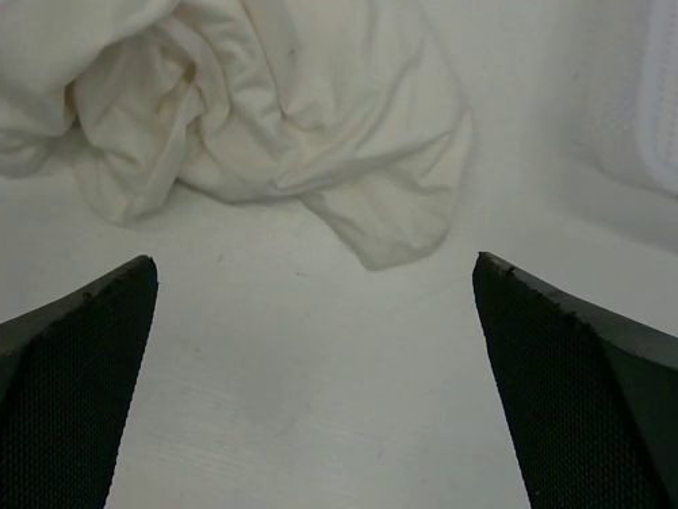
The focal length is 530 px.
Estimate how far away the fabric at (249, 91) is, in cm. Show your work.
Real size ≈ 31.7 cm
Opposite edges: (6, 0), (461, 170)
Size in the image = √((461 - 6)² + (170 - 0)²) = 486 px
Distance = focal length · real size / size in the image = 530 · 31.7 / 486 = 34.6 cm
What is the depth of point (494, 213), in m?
0.436
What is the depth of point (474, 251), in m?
0.429
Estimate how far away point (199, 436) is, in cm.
38.1
